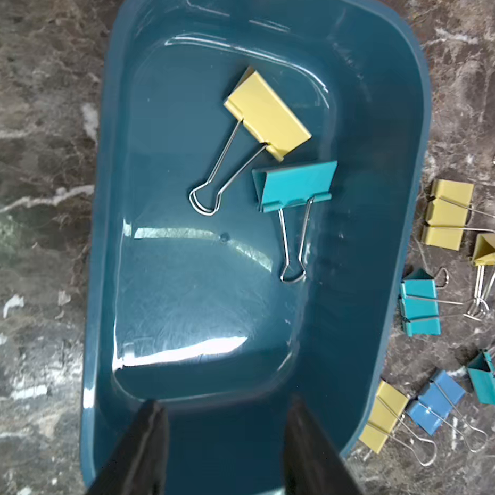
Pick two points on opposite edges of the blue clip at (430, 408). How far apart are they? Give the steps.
True size: about 5.2 cm
Opposite edges: (417, 424), (454, 380)
Size in the image = sqrt((454 - 417)^2 + (424 - 380)^2) = 57 px
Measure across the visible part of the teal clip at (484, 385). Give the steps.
True size: about 4.7 cm
Opposite edges: (477, 356), (489, 404)
Size in the image = sqrt((489 - 477)^2 + (404 - 356)^2) = 49 px
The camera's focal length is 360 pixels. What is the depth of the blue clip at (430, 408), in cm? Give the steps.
Distance from the camera = focal length * true size / size in the image = 360 * 5.2 / 57 = 32.8 cm
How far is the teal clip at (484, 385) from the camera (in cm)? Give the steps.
Distance from the camera = focal length * true size / size in the image = 360 * 4.7 / 49 = 34.5 cm
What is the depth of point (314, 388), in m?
0.244
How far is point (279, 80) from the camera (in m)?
0.219
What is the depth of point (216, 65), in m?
0.205
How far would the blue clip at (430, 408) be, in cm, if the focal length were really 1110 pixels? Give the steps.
Distance from the camera = focal length * true size / size in the image = 1110 * 5.2 / 57 = 101.3 cm
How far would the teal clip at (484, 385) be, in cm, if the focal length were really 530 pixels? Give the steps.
Distance from the camera = focal length * true size / size in the image = 530 * 4.7 / 49 = 50.8 cm
